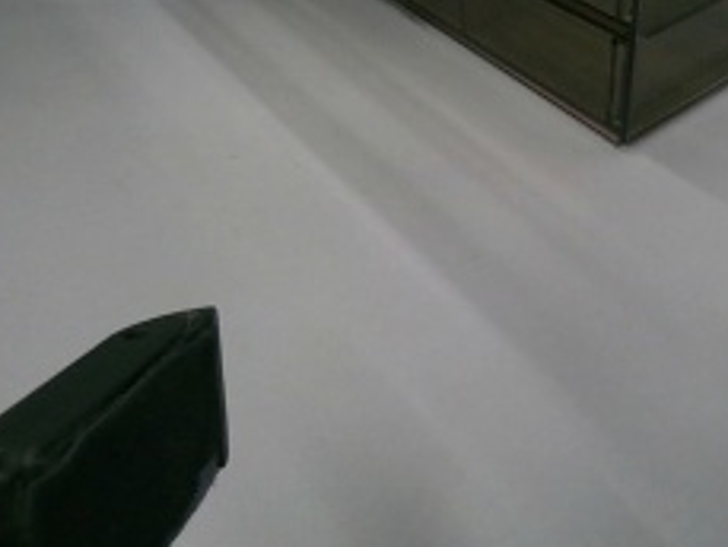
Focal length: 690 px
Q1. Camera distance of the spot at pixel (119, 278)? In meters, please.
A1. It's 0.207 meters away.

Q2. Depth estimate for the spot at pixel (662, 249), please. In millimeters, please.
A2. Somewhere near 171 millimeters.

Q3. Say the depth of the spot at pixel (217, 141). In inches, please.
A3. Around 9.5 inches.

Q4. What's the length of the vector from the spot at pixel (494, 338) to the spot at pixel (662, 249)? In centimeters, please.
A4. 5.1 centimeters

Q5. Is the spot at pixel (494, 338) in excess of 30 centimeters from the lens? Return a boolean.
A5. False

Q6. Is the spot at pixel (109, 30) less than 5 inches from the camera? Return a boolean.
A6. False

